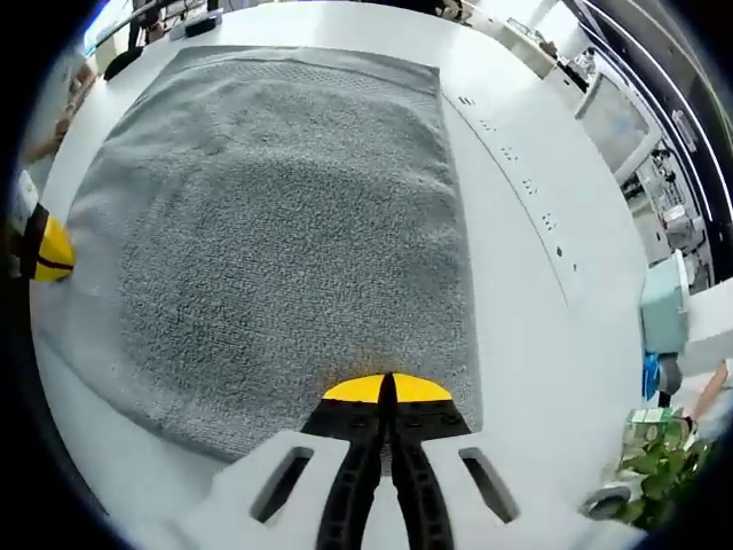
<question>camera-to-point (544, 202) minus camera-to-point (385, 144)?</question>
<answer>53 mm.</answer>
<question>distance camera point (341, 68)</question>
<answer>174 mm.</answer>
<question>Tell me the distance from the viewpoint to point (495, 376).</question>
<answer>135 mm.</answer>
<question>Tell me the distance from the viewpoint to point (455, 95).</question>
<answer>220 mm.</answer>
